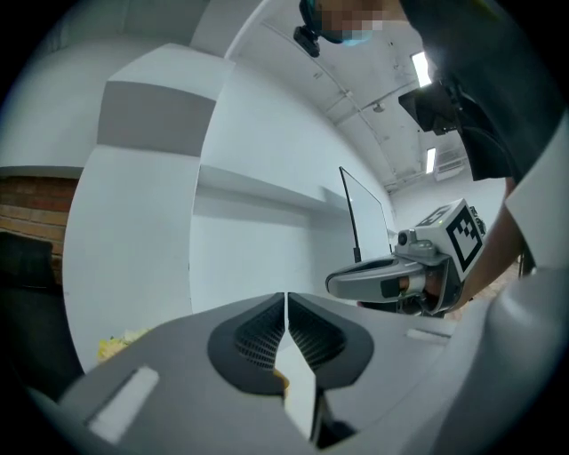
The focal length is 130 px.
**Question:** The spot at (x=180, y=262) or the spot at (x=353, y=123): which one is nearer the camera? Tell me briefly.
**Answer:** Going with the spot at (x=180, y=262).

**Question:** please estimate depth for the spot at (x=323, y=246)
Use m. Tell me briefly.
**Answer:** 1.003 m.

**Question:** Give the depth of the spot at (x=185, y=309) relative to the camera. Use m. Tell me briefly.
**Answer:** Somewhere near 0.277 m.

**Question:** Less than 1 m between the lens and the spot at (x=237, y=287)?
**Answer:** Yes

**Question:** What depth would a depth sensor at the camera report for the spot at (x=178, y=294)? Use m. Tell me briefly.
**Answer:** Looks like 0.277 m.

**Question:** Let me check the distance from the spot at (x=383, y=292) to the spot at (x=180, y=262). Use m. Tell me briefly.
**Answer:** About 0.423 m apart.

